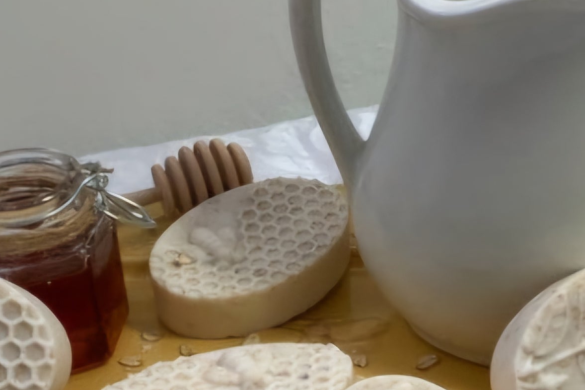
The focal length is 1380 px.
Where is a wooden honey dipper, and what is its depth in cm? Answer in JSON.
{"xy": [196, 176], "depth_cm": 48.9}
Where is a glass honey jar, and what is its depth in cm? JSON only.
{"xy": [41, 237], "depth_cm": 42.1}
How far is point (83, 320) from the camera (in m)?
0.425
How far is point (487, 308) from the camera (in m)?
0.394
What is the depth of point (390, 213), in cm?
40.0
